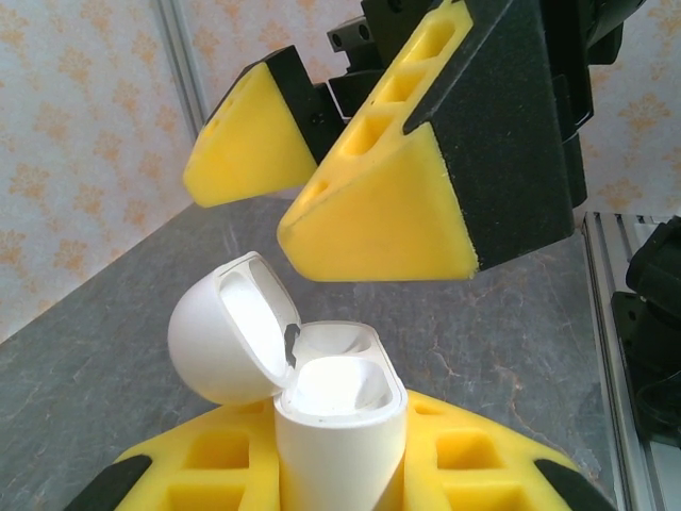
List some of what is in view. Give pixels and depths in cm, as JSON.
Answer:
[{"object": "open white charging case", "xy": [343, 427], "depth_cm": 5.6}, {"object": "lid", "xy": [218, 331], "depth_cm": 5.7}]

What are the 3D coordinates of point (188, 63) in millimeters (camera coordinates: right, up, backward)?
(-276, 364, -784)

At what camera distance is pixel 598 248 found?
0.593 metres

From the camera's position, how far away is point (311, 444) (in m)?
0.058

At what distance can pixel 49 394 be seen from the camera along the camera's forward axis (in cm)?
46.7

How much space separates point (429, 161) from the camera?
0.242ft

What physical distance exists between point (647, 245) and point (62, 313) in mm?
703

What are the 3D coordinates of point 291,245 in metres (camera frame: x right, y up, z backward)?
(-0.009, 0.002, -0.088)

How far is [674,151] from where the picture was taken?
590 millimetres

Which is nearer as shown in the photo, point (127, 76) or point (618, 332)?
point (618, 332)

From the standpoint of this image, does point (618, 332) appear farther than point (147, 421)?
Yes

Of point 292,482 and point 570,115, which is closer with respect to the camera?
point 292,482

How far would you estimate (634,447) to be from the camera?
1.171 ft

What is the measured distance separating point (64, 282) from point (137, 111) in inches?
12.56

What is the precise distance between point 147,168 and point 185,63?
0.694ft

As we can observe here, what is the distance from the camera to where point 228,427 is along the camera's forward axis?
7.0cm

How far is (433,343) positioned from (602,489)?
0.198 metres

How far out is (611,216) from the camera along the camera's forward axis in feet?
2.162
